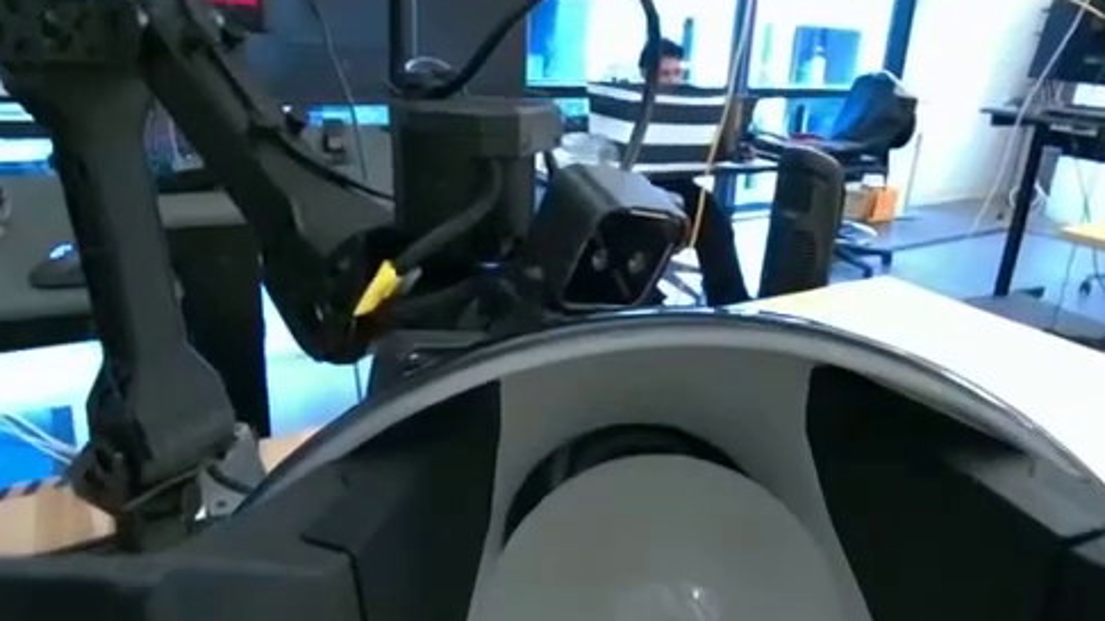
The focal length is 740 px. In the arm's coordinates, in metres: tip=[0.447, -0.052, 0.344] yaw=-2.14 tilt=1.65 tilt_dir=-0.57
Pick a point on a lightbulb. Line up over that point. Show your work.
Lightbulb: pixel (646, 565)
Where the gripper would land: (660, 409)
Gap right in the image ≈ -0.002 m
Gap up in the image ≈ -0.008 m
Image right, in the arm's axes = (cos(yaw), sin(yaw)) = (cos(-2.14), sin(-2.14)) = (-0.539, -0.842)
Image up, in the arm's axes = (-sin(yaw), cos(yaw)) = (0.842, -0.539)
Move = gap right × image right + gap up × image up = -0.002 × (-0.539, -0.842) + (-0.008) × (0.842, -0.539) = (-0.006, 0.006) m
Goal = tip + move = (0.447, -0.052) + (-0.006, 0.006) = (0.441, -0.046) m
Length of the move = √((-0.006)² + 0.006²) = 0.008 m
Lined up before the move (within 0.02 m)? 0.008 < 0.02, so yes
